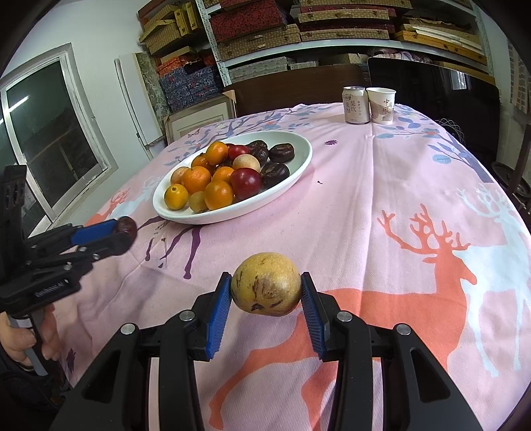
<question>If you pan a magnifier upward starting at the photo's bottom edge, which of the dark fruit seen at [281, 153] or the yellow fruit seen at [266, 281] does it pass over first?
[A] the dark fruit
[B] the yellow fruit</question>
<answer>[B]</answer>
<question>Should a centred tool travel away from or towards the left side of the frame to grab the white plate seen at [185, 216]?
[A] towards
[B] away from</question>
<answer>[A]</answer>
